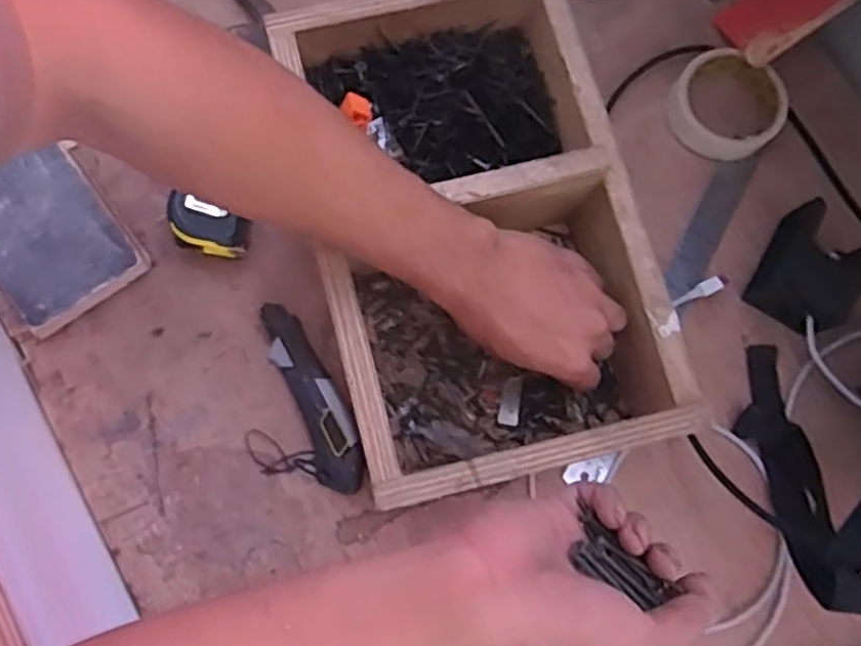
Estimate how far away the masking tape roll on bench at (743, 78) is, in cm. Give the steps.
Edge pixels: (666, 106), (789, 106)
True span ≈ 10.3 cm
Span in the image = 789 − 666 = 123 px
Focal length ≈ 730 px
Depth = focal length × true span ÷ span in the image = 730 × 10.3 ÷ 123 = 61.1 cm
